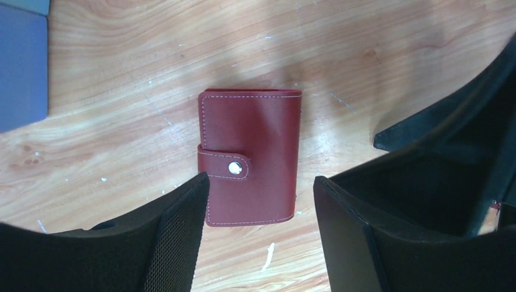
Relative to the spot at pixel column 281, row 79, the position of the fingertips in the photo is lower.
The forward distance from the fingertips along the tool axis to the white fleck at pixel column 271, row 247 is 0.6cm.
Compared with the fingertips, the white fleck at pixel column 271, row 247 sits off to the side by 0.9cm right.
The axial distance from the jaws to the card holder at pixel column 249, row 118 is 5.5cm.
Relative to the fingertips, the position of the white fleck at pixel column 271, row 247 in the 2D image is lower.
